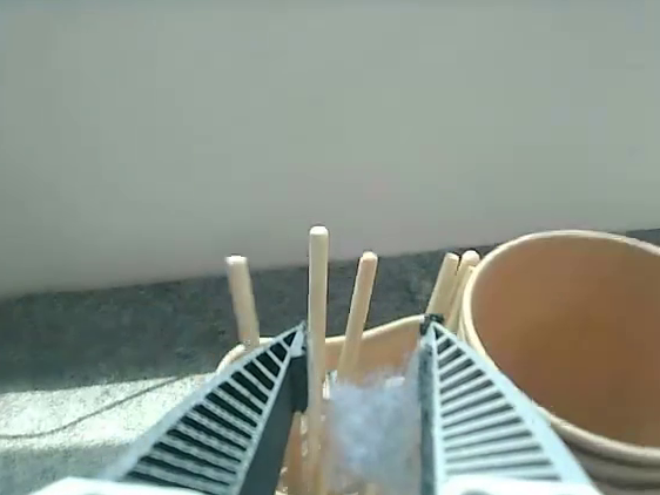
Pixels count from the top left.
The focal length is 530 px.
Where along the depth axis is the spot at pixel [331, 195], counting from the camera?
42.3 cm
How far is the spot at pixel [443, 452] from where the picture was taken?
8.8 cm
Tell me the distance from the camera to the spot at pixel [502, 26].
35.8 cm
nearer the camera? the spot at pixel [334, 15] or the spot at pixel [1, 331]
the spot at pixel [334, 15]
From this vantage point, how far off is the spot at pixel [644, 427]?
17.4 cm
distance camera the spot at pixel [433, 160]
41.7 cm
